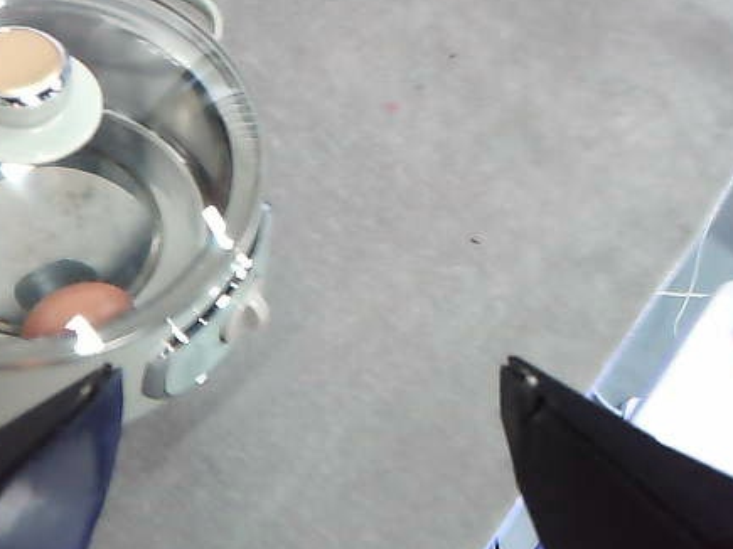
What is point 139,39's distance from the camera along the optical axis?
0.427 meters

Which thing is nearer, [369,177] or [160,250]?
[160,250]

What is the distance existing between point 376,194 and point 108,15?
241 mm

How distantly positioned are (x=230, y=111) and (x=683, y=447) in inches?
14.96

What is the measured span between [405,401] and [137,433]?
0.173m

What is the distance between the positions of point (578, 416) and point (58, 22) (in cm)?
40.6

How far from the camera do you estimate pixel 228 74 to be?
16.92 inches

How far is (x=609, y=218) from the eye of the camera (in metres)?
0.629

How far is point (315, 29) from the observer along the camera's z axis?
64.5 centimetres

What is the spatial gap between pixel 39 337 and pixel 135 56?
0.612 ft

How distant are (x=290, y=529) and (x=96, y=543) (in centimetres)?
11.0

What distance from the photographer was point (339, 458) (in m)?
0.485

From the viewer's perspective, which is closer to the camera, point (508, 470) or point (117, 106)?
point (117, 106)

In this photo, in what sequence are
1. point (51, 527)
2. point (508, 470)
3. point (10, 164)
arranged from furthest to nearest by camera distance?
point (508, 470) > point (10, 164) > point (51, 527)

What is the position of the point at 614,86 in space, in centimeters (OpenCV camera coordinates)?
(22.2, -17.0, 70.0)

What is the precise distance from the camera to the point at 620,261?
611 mm

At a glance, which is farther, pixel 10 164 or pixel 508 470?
pixel 508 470

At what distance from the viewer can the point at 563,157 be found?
25.47 inches

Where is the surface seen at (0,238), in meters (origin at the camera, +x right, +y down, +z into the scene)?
(-0.229, -0.022, 0.466)

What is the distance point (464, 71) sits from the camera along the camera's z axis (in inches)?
26.18

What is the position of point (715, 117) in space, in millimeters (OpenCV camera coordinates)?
(314, -144, 714)

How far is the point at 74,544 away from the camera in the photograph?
0.362 feet

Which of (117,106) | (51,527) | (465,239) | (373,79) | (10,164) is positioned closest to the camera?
(51,527)
